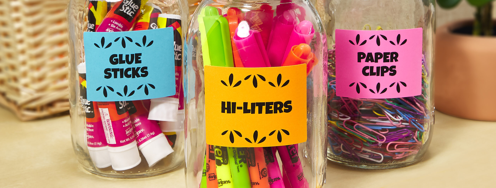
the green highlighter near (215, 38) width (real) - 0.020 m.
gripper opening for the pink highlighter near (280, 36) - 0.018 m.
